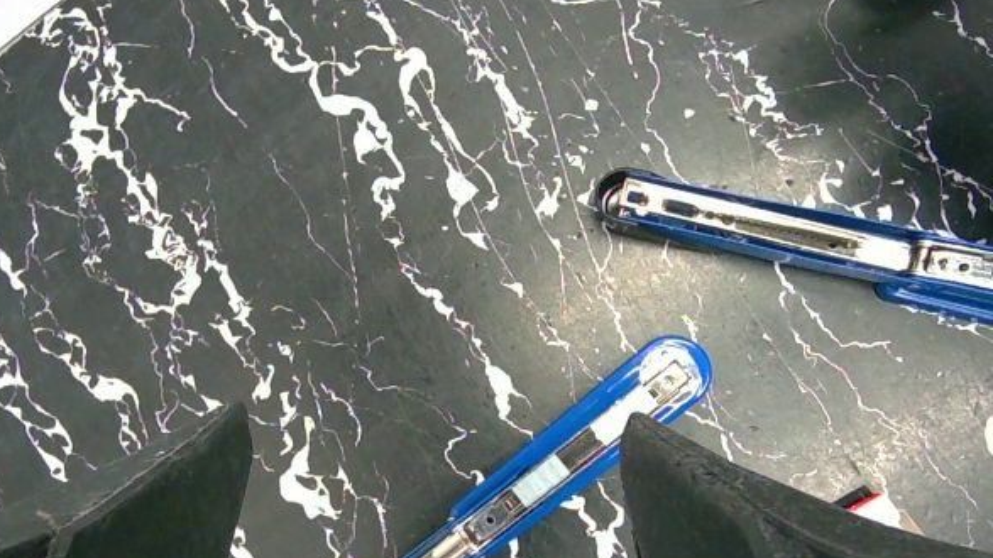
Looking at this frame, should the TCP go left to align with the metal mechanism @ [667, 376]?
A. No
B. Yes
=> A
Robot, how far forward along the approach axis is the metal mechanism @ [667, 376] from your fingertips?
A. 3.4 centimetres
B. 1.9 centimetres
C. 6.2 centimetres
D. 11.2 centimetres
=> D
